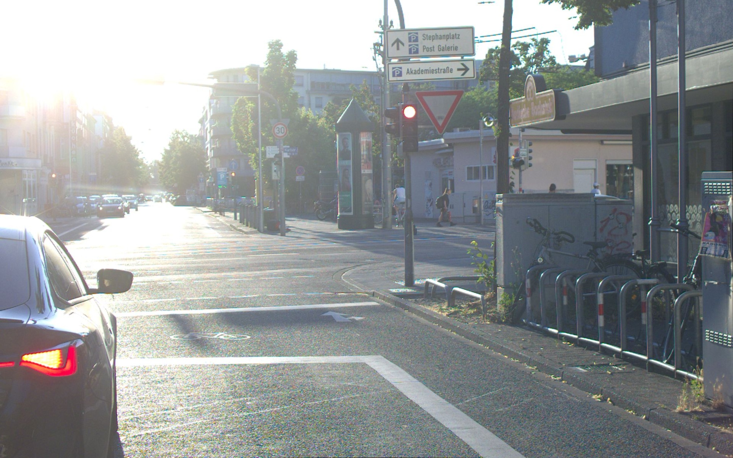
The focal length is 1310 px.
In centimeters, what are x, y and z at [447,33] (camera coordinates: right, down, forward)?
(140, -318, 2198)

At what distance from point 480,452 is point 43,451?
12.7 feet

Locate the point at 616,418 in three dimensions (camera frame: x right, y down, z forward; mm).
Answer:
(1789, 1364, 9270)

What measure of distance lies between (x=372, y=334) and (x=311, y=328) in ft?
3.08

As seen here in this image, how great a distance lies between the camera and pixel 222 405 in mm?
9742

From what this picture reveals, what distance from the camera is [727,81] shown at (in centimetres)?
1653

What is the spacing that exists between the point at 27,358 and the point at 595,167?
5503 centimetres

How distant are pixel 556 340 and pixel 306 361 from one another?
2726 mm

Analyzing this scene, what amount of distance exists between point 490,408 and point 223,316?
7786 millimetres

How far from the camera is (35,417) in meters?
4.66

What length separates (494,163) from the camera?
2251 inches

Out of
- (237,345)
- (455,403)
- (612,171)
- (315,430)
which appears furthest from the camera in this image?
(612,171)

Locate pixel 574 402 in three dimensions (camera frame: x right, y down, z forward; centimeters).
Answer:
(162, 137, 1009)

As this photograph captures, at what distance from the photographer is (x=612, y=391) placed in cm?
1021

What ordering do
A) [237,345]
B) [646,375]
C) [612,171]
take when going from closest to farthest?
[646,375] → [237,345] → [612,171]

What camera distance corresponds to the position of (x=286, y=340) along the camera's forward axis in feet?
46.5

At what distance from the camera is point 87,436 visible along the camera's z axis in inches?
192

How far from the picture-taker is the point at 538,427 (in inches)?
352

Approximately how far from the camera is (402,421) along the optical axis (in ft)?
29.9

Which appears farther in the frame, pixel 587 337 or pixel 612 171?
pixel 612 171

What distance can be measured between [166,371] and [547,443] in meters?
4.33

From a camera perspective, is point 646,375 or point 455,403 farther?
point 646,375

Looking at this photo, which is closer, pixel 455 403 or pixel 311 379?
pixel 455 403
